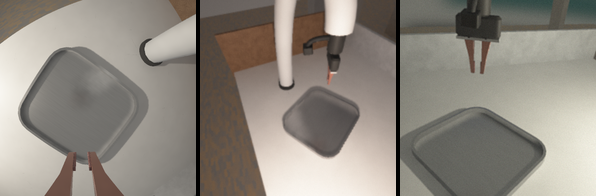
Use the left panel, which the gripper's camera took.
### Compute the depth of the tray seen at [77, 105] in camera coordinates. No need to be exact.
34 centimetres

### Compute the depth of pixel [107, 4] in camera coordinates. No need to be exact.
32 centimetres

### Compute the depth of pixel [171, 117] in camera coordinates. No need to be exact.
39 centimetres

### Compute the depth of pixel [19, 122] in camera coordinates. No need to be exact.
32 centimetres

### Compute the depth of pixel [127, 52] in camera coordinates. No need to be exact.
35 centimetres

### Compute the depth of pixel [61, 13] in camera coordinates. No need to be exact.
31 centimetres

